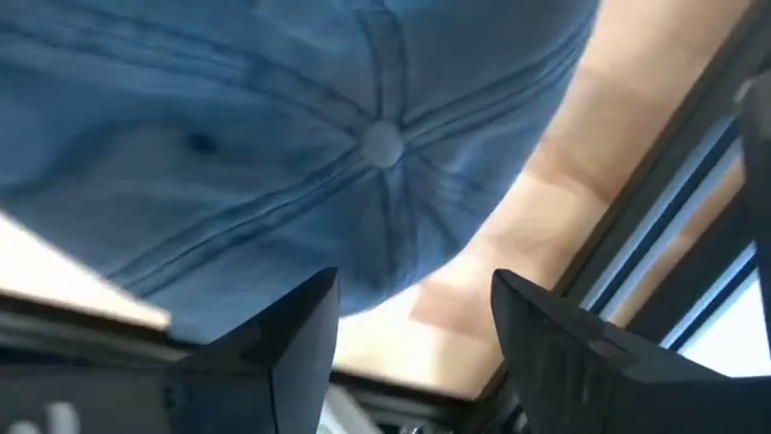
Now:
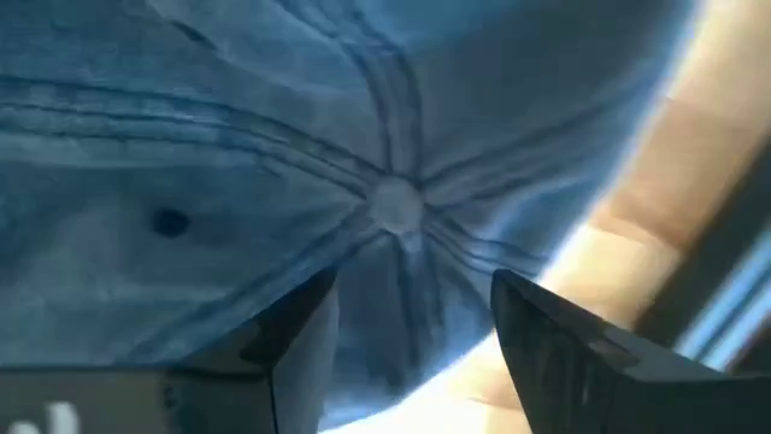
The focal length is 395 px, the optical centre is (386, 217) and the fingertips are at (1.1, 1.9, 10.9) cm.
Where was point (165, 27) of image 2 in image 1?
out of view
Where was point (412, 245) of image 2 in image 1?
[394, 178]
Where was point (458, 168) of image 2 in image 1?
[432, 114]
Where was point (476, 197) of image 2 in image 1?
[444, 137]
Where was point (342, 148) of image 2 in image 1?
[343, 96]
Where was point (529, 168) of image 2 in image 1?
[485, 114]
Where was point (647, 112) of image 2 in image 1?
[571, 72]
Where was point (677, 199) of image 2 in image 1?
[606, 158]
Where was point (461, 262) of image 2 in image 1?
[432, 192]
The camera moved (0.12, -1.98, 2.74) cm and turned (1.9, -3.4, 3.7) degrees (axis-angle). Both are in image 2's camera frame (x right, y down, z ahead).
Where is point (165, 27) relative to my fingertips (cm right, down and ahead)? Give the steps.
Same point in image 1: out of view, so can't triangulate
Estimated depth ≈ 9.6 cm
Right of the camera = (x − centre x) × depth / focal length = (165 − 386) × 9.6 / 395 = -5.4 cm
Down from the camera = (y − centre y) × depth / focal length = (27 − 217) × 9.6 / 395 = -4.6 cm
Offset = (right, down, depth) − fingertips = (-5.4, -4.6, 9.6) − (1.1, 1.9, 10.9) = (-6.5, -6.5, -1.3) cm
Between the fingers? no
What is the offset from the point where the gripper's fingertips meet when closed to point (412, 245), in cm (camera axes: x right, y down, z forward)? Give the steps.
Same point in image 1: (394, 178)
Lens distortion: small
With the camera's turn undone = (394, 178) rotated by (-1.9, 3.4, -3.7) degrees = (415, 190)
Shift in y = 190 − 245 = -55 px
Pixels from centre = 190 − 217 = -27 px
Depth = (focal length × move down − pixels from centre × move ahead) / shift = (395 × (-1.98) − (-27) × 2.74) / (-55) = (-782.1 − (-73.98)) / (-55) = -708.12 / (-55) = 12.9 cm
Right of the camera = (x − centre x) × depth / focal length = (412 − 386) × 12.9 / 395 = 0.8 cm
Down from the camera = (y − centre y) × depth / focal length = (245 − 217) × 12.9 / 395 = 0.9 cm
Offset = (right, down, depth) − fingertips = (0.8, 0.9, 12.9) − (1.1, 1.9, 10.9) = (-0.3, -1.0, 2.0) cm
Between the fingers? no
